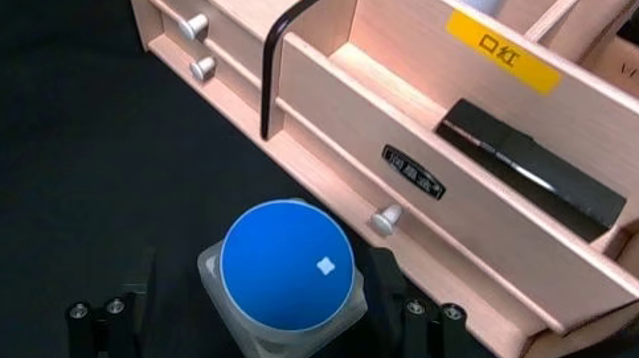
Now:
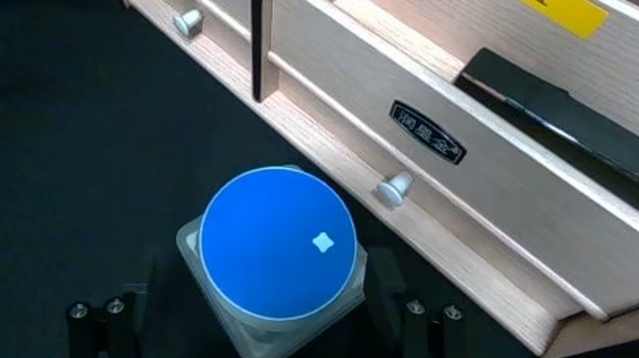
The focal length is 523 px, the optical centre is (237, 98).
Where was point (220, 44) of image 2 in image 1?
[231, 87]
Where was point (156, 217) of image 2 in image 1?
[175, 243]
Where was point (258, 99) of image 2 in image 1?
[265, 138]
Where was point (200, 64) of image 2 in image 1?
[212, 105]
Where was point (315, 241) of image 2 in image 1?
[319, 265]
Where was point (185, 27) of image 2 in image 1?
[201, 72]
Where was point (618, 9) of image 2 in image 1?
[570, 73]
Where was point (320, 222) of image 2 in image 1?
[323, 249]
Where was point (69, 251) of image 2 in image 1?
[97, 274]
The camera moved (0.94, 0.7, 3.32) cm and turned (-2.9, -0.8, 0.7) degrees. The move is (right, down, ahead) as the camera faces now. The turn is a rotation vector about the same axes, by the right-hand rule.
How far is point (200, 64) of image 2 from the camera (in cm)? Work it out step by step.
Same point in image 1: (212, 105)
Lens distortion: small
Without the rotation = (212, 105) rotated by (2.9, 0.8, -0.7) degrees = (219, 79)
Parallax in x = 219 - 200 = 19 px
Pixels from centre = 219 - 237 = -18 px
Depth = (focal length * move right - pixels from centre * move ahead) / parallax = (523 * 0.94 - (-18) * 3.32) / 19 = (491.62 - (-59.76)) / 19 = 551.38 / 19 = 29.0 cm
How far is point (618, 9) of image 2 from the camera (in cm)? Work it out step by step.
Same point in image 1: (570, 73)
Lens distortion: small
Without the rotation = (570, 73) rotated by (2.9, 0.8, -0.7) degrees = (581, 42)
Parallax in x = 581 - 618 = -37 px
Pixels from centre = 581 - 237 = 344 px
Depth = (focal length * move right - pixels from centre * move ahead) / parallax = (523 * 0.94 - 344 * 3.32) / (-37) = (491.62 - 1142.08) / (-37) = -650.46 / (-37) = 17.6 cm
